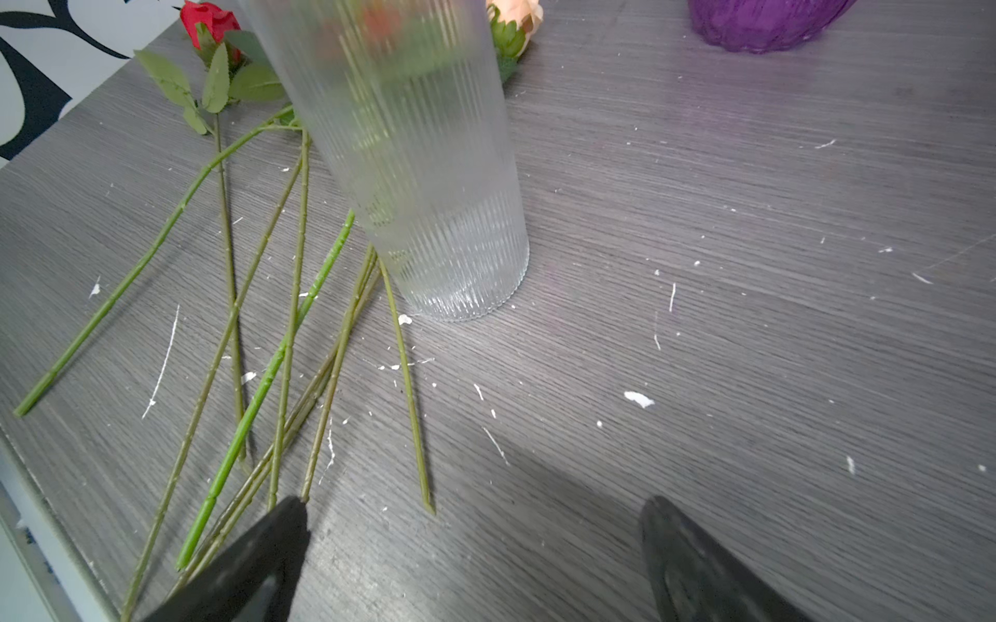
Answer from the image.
> In an image editor, if I drag the purple-blue vase horizontally until it overlaps the gripper, which direction, right or left, do I drag?
a) right
b) left
b
> Of the two sideways gaps around the purple-blue vase, is the gap to the left border the smaller one?
a) yes
b) no
b
